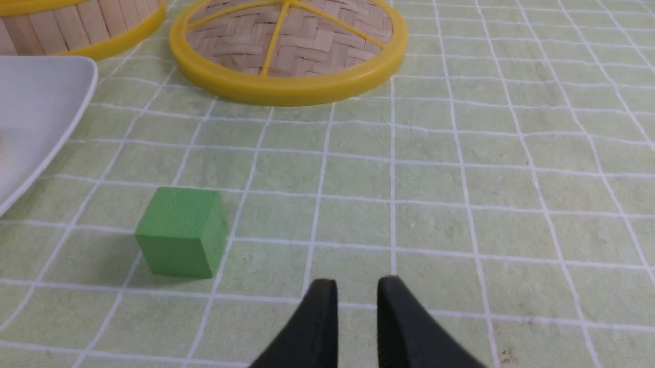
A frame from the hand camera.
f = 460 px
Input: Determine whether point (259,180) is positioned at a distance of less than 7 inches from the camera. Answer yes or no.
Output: No
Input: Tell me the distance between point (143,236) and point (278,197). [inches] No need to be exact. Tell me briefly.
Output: Straight-line distance, point (143,236) to point (278,197): 4 inches.
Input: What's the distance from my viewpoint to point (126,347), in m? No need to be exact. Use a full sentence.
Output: The z-distance from the camera to point (126,347) is 0.23 meters.
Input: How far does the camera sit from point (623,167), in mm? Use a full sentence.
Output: From the lens, point (623,167) is about 329 millimeters away.
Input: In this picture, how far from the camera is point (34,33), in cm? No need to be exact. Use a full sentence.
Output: In camera coordinates, point (34,33) has a depth of 38 centimeters.
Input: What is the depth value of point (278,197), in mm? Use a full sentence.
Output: The range from the camera to point (278,197) is 303 millimeters.
